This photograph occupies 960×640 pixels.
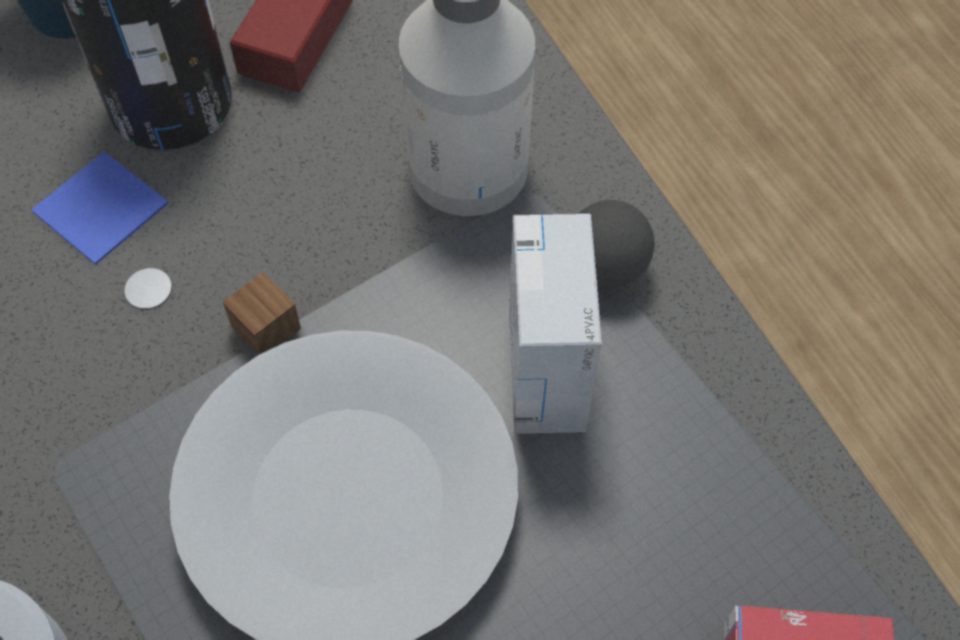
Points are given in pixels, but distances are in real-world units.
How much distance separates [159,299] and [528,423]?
194 millimetres

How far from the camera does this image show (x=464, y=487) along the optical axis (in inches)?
22.03

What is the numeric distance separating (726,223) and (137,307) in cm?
114.7

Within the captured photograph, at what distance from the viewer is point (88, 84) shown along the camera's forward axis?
2.247 ft

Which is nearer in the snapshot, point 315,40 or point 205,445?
point 205,445

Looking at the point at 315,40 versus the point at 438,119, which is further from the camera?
the point at 315,40

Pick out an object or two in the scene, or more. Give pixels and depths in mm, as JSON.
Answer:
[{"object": "plate", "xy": [344, 490], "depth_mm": 564}, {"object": "coin", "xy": [148, 289], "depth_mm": 619}]

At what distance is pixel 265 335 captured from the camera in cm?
58.8

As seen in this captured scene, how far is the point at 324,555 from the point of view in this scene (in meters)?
0.550

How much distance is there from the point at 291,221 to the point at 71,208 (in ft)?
0.371

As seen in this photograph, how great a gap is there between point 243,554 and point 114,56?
0.243 meters

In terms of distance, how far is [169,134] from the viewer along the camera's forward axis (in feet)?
2.122

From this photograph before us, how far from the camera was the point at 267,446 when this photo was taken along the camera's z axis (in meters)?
0.574

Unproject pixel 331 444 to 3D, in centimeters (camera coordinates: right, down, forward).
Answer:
(-6.8, 5.7, 57.5)

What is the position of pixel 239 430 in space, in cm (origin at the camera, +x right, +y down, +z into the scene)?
(-10.9, 5.0, 57.0)

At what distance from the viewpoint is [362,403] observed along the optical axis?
58.4 cm

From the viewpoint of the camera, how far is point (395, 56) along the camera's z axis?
69.5 cm

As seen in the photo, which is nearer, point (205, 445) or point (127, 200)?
point (205, 445)
